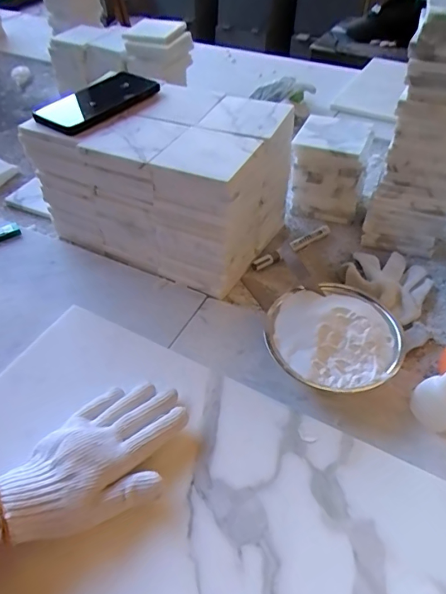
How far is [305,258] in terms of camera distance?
2.158 feet

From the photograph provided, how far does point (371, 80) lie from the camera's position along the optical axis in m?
1.022

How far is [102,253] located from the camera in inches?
26.65

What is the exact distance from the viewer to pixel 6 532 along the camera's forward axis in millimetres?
349

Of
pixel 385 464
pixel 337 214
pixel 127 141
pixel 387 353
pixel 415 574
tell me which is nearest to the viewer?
pixel 415 574

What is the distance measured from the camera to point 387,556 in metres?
0.368

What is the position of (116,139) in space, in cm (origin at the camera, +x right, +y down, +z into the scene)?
(-13.1, -19.4, 54.2)

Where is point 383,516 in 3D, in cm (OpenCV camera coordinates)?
(14.2, 19.4, 39.0)

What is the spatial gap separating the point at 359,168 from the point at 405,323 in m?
0.236

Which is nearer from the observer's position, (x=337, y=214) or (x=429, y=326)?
(x=429, y=326)

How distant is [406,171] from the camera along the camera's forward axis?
1.953ft

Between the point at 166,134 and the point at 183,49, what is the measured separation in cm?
50.3

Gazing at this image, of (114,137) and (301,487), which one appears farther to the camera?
(114,137)

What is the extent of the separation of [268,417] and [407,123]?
402 mm

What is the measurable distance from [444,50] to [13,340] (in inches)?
23.66

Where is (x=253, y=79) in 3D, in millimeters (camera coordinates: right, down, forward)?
(74, -523, 1060)

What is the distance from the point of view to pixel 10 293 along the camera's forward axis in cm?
61.1

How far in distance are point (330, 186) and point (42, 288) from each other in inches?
17.63

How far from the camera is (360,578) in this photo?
0.359 meters

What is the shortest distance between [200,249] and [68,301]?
20.1 centimetres

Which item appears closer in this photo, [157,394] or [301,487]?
[301,487]

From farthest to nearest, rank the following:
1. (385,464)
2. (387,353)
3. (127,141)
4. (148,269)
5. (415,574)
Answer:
(148,269), (127,141), (387,353), (385,464), (415,574)

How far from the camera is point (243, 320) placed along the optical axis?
0.565 metres
